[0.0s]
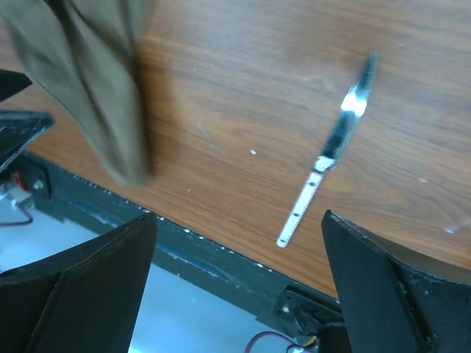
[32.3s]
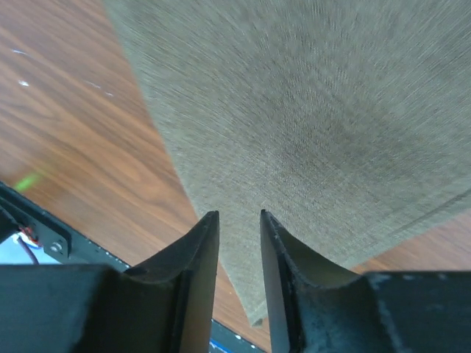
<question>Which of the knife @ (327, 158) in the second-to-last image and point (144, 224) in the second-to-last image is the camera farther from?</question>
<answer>knife @ (327, 158) in the second-to-last image</answer>
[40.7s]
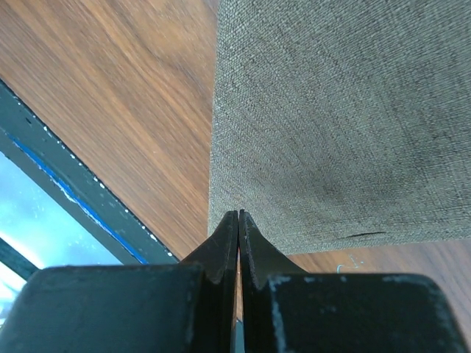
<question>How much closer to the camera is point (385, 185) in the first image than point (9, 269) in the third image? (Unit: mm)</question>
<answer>512</answer>
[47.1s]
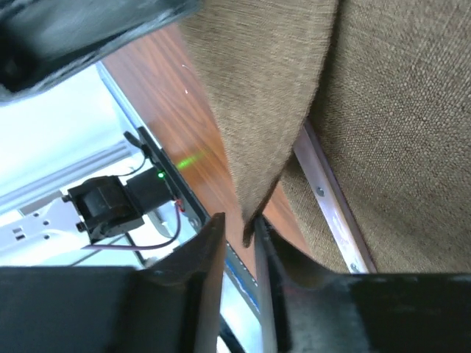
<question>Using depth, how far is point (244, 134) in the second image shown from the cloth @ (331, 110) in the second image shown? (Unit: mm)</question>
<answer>51</answer>
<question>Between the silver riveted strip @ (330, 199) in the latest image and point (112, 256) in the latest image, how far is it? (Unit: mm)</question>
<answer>2658</answer>
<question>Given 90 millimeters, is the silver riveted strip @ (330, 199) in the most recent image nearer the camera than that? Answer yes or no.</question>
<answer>No.</answer>
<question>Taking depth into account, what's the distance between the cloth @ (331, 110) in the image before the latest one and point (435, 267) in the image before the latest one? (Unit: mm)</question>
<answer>102</answer>
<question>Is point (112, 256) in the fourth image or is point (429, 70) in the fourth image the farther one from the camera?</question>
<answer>point (112, 256) in the fourth image</answer>
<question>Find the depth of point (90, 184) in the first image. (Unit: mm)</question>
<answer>442</answer>
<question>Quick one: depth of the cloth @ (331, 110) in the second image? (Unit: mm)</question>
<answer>141</answer>
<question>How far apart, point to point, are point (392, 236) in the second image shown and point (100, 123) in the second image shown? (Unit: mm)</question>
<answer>216</answer>
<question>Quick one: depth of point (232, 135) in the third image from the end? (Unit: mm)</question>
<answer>173</answer>
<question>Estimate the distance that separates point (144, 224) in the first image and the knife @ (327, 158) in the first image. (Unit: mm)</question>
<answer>207</answer>
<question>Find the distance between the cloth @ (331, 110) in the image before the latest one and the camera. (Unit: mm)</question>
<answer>119</answer>
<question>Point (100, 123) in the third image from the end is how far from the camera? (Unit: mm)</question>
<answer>216</answer>
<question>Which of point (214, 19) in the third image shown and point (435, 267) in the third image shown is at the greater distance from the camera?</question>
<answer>point (435, 267) in the third image shown</answer>
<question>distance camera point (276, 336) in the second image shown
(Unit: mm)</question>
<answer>85</answer>
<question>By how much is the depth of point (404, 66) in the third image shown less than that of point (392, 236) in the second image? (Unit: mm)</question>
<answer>78</answer>
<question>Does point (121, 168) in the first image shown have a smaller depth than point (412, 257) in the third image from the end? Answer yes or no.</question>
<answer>No.</answer>
